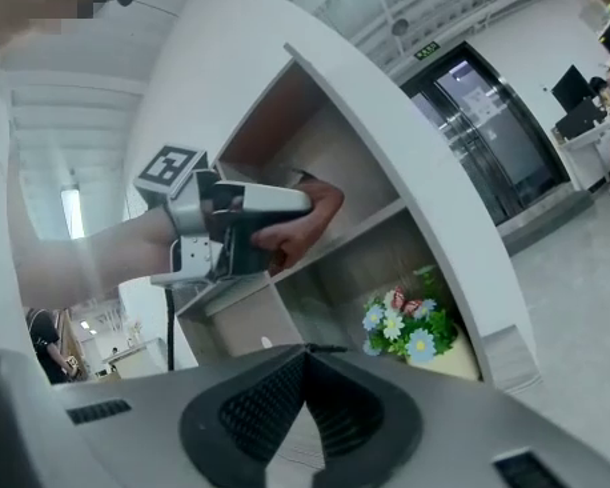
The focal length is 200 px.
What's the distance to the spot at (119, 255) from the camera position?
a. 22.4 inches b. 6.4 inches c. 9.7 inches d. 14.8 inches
b
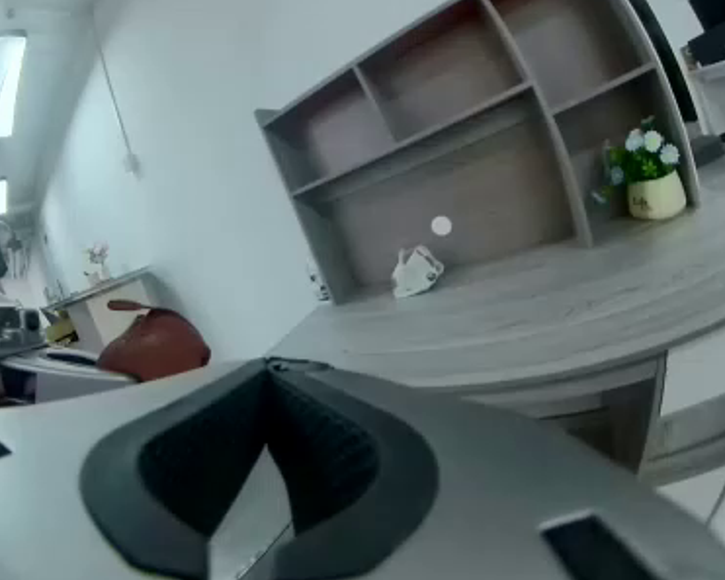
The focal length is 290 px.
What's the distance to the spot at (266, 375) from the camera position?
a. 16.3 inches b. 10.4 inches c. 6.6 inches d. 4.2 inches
d
